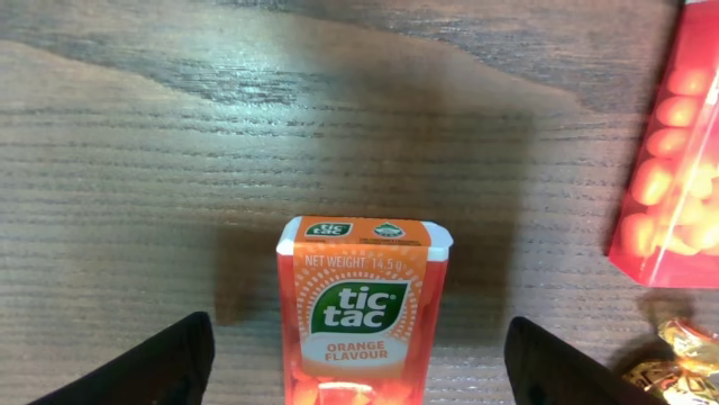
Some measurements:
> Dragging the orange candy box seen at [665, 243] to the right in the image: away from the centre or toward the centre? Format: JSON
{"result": "away from the centre"}
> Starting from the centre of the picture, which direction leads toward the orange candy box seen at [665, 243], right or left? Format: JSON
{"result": "right"}
